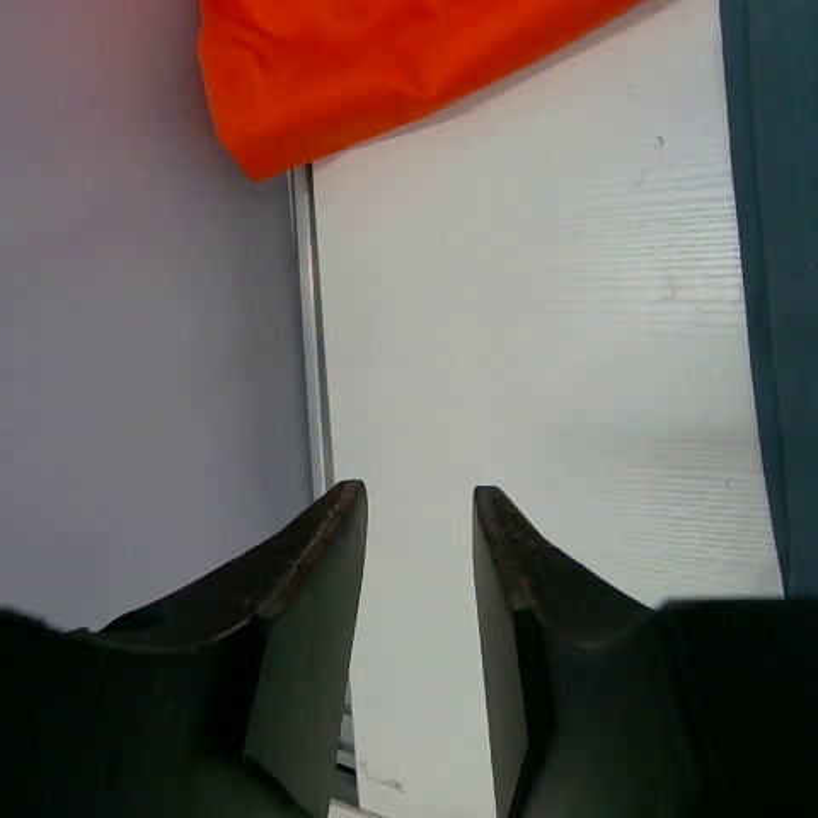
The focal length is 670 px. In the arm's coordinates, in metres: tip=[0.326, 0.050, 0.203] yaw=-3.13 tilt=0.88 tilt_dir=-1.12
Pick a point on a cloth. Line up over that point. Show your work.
Cloth: at (307, 77)
Going straight down, the gripper lands at: (618, 416)
Error right in the picture: about -0.149 m
Error up in the picture: about 0.167 m
Picture right, in the arm's axes = (cos(yaw), sin(yaw)) = (cos(-3.13), sin(-3.13)) = (-1.000, -0.012)
Picture up, in the arm's axes = (-sin(yaw), cos(yaw)) = (0.012, -1.000)
Move = error right * picture right + error up * picture up = -0.149 * (-1.000, -0.012) + 0.167 * (0.012, -1.000) = (0.151, -0.165) m
Target = tip + move = (0.326, 0.050) + (0.151, -0.165) = (0.477, -0.115) m
Distance to move = sqrt(0.151^2 + (-0.165)^2) = 0.224 m
Lined up to begin with (within 0.02 m)? 0.224 >= 0.02, so no
